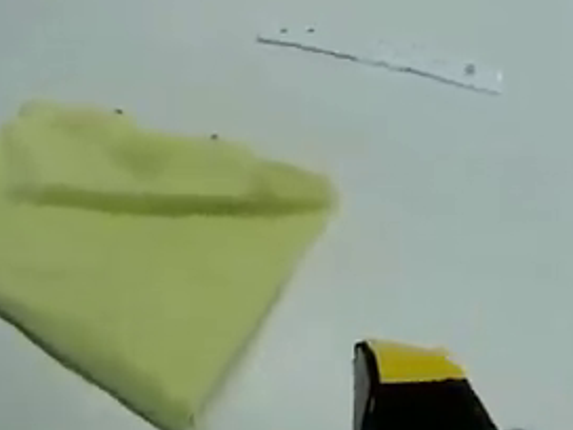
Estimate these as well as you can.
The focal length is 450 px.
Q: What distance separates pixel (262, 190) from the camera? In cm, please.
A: ~33.7 centimeters.
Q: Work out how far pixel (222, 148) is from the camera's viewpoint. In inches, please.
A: ~14.7 inches.
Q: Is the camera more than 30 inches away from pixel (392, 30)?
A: No.
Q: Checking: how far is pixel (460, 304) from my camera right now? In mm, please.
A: ~283 millimeters.
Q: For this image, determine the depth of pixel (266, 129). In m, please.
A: ~0.405 meters.
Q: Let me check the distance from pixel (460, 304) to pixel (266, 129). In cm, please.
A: ~23.1 centimeters.
